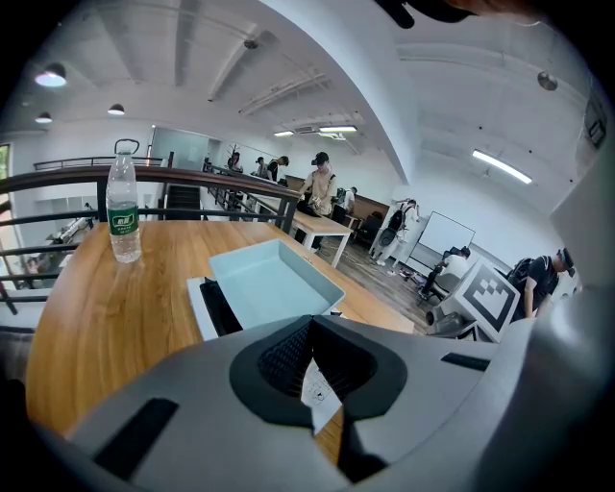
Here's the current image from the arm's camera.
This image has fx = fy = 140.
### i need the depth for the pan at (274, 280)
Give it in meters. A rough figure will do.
Close to 0.28 m.

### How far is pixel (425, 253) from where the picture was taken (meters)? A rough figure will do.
That's 3.11 m.

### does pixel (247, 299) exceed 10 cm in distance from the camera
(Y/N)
Y

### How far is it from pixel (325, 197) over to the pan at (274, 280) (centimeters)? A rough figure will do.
It comes to 204 cm.

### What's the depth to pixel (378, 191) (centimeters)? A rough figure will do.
Somewhere near 392 cm.

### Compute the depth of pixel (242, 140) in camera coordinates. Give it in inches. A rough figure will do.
I'd say 177 in.

